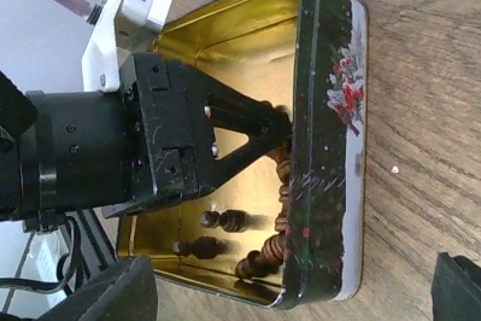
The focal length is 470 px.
distance, fingertips to the dark brown pawn at (230, 220) ... 21.6 centimeters
